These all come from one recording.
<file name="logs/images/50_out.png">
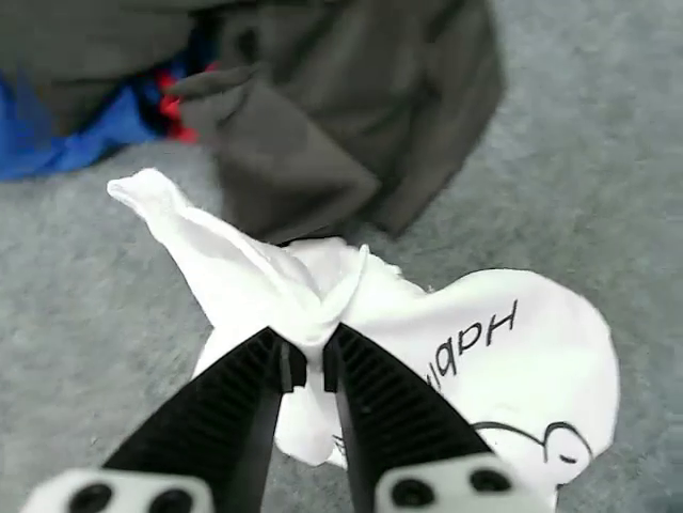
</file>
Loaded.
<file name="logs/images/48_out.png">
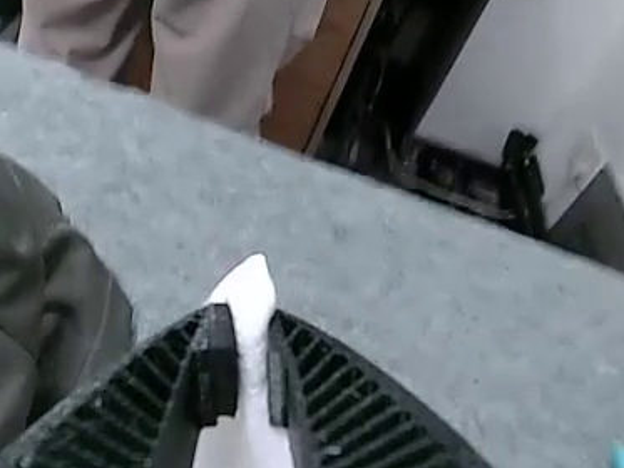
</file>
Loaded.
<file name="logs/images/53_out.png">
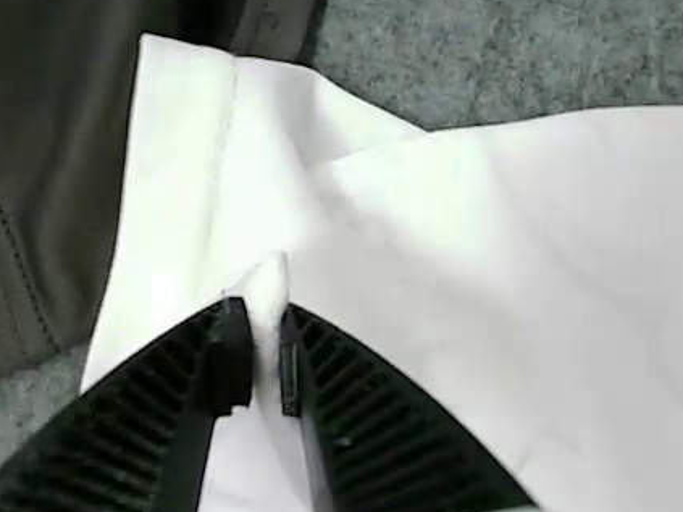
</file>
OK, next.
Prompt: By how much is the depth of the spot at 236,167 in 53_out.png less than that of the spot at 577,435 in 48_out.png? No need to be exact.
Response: 26 cm

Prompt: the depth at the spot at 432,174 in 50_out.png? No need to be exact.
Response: Around 25 cm

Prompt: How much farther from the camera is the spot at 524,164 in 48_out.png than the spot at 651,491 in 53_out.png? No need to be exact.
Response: 147 cm

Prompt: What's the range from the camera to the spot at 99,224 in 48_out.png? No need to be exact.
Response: Around 43 cm

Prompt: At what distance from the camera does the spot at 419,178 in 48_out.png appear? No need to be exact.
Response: Around 159 cm

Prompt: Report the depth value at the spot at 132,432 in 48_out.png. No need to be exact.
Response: Around 10 cm

